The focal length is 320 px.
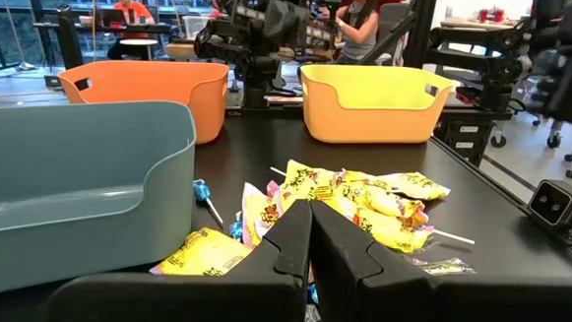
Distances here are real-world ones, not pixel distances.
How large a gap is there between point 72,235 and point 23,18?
423.6 centimetres

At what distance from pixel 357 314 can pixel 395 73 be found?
0.585 m

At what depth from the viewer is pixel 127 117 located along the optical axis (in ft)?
1.204

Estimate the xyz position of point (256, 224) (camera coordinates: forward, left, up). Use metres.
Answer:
(0.289, 0.027, -0.057)

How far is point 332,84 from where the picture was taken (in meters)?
0.571

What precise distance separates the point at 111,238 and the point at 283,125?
0.365 metres

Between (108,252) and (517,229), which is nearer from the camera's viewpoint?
(108,252)

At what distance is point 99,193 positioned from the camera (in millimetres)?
376

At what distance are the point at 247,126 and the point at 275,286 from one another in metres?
0.530

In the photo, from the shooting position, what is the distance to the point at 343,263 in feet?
0.222

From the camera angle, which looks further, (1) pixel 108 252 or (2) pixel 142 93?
(2) pixel 142 93

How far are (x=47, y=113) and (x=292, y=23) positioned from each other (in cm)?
37.1

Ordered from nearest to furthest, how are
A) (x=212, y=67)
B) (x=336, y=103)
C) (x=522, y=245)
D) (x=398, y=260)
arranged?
1. (x=398, y=260)
2. (x=522, y=245)
3. (x=336, y=103)
4. (x=212, y=67)

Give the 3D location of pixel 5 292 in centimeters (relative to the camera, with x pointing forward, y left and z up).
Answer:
(24.5, 22.1, -10.4)

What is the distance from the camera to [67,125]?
1.174 feet

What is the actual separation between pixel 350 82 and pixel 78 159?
0.439 m

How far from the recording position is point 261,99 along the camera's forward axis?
64.8 cm

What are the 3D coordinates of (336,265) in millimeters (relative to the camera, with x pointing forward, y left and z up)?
(73, -11, -24)

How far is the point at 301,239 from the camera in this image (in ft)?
0.247

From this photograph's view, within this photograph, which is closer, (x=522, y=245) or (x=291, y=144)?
(x=522, y=245)

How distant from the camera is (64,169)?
1.204 ft

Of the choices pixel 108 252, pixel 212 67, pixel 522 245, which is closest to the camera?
pixel 108 252

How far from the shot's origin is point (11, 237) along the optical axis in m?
0.229
